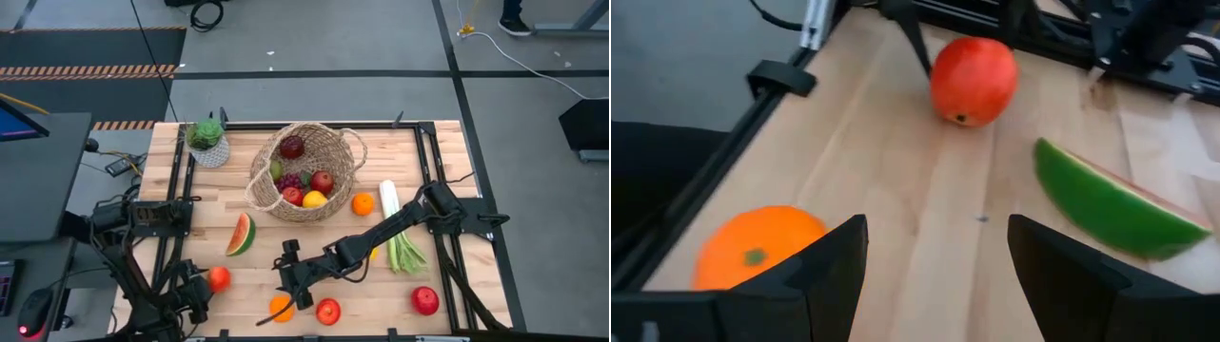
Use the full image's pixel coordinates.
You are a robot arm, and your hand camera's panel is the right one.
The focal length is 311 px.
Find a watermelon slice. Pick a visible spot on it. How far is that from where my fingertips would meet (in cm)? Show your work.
Where the fingertips would meet: at (945, 225), depth: about 10.9 cm
Watermelon slice: at (1114, 205), depth: about 23.2 cm
Forward = object depth - fingertip depth = 23.2 - 10.9 = 12.3 cm
Right of the fingertips: about 14.0 cm
Down from the fingertips: about 0.6 cm
Total distance = sqrt(forward^2 + right^2 + down^2) = sqrt(12.3^2 + 14.0^2 + 0.6^2) = 18.6 cm
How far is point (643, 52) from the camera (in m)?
1.287
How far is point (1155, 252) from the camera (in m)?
0.244
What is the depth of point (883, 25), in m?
0.368
